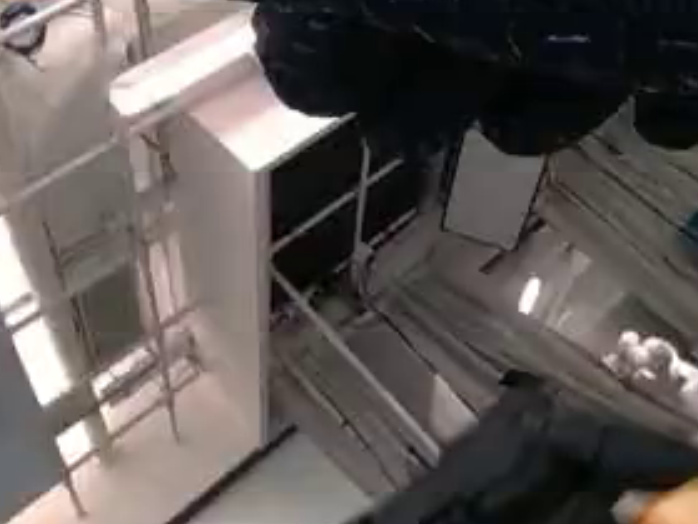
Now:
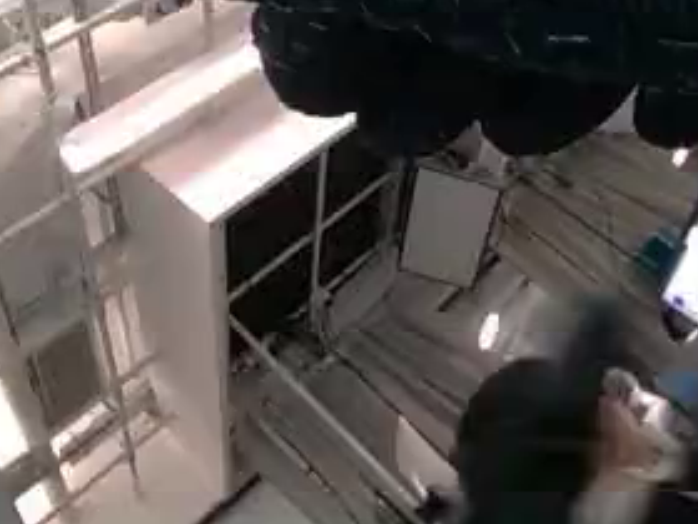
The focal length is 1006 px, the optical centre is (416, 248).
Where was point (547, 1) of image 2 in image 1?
on the gripper
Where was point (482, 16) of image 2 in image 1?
on the gripper
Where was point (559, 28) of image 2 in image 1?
on the gripper
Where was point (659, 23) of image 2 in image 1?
on the gripper
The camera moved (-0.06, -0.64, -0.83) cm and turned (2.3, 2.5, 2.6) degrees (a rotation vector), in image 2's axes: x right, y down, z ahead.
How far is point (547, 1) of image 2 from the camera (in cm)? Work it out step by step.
Same point in image 1: it moves with the camera, so can't triangulate
Depth ≈ 6.6 cm
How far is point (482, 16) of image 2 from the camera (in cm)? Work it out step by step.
Same point in image 1: it moves with the camera, so can't triangulate
Depth ≈ 6.9 cm
